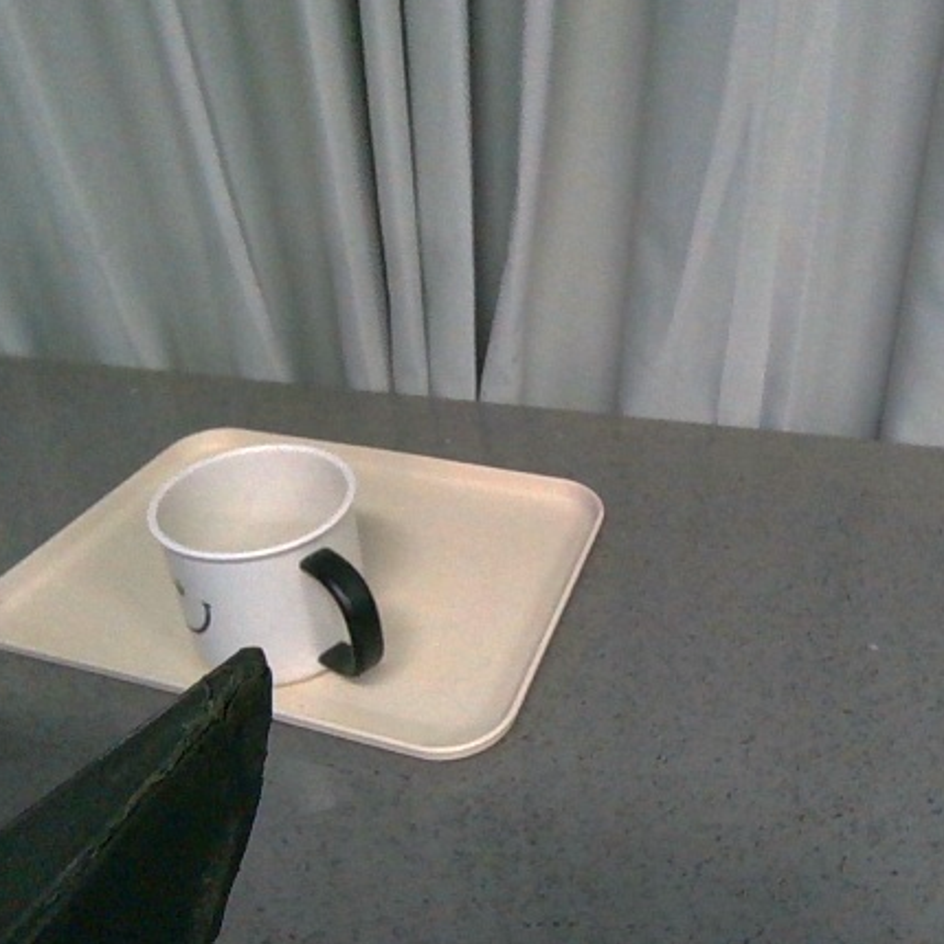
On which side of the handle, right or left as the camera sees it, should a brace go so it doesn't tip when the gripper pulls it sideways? right
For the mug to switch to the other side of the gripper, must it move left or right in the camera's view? right
